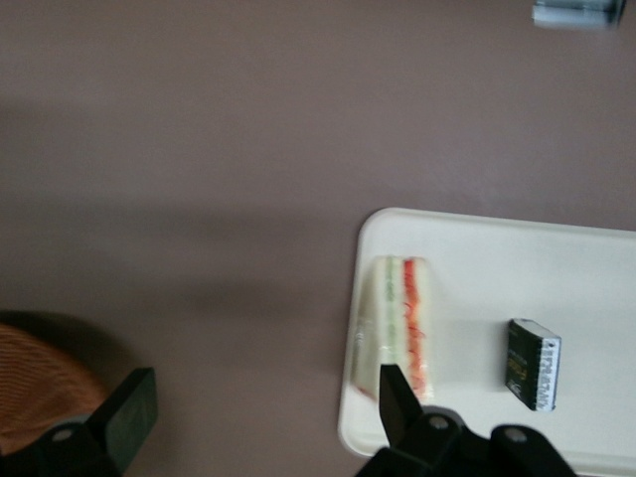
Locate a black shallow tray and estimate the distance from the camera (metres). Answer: This image doesn't seem to have a black shallow tray in it.
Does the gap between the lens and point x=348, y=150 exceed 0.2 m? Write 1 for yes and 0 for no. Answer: 1
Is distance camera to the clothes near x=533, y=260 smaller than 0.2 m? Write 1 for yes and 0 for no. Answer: This photo doesn't show any clothes.
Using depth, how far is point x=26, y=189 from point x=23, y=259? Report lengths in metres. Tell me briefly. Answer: The direct distance between point x=26, y=189 and point x=23, y=259 works out to 0.072 m.
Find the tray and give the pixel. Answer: x=478, y=258
